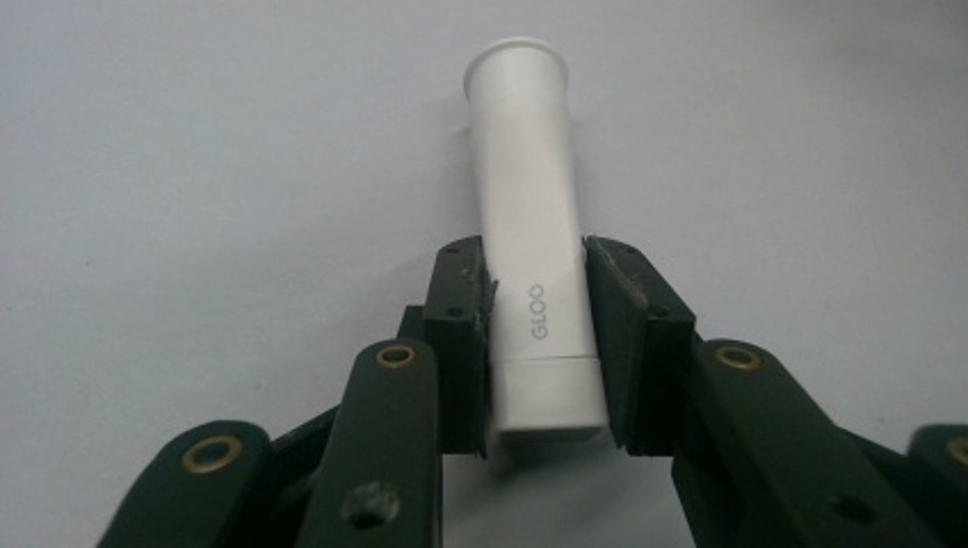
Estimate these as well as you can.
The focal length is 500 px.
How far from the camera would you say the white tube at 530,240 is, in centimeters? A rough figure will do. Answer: Approximately 9 centimeters.
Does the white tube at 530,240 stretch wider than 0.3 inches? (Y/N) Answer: Y
